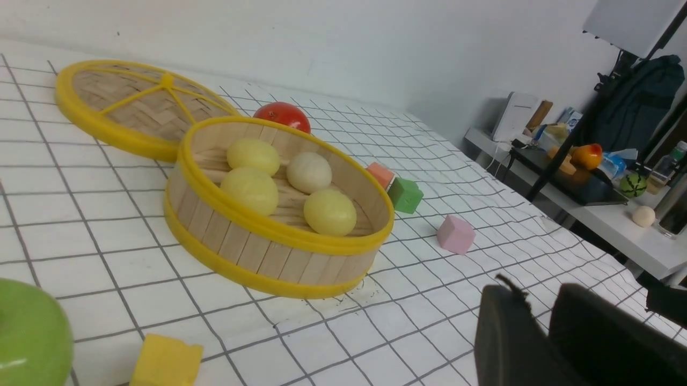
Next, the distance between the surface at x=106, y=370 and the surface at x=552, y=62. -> In the real scene, the surface at x=106, y=370 and the surface at x=552, y=62 are separated by 63.0 inches, point to point.
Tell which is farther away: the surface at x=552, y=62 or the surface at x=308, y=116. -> Ranking the surface at x=552, y=62 and the surface at x=308, y=116 by depth, the farther comes out as the surface at x=552, y=62.
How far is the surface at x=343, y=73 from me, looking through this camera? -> In camera coordinates, the surface at x=343, y=73 has a depth of 39.6 inches.
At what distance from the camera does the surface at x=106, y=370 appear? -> The surface at x=106, y=370 has a depth from the camera of 11.6 inches.
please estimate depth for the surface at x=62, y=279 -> Relative to the camera, the surface at x=62, y=279 sits at a depth of 13.3 inches.
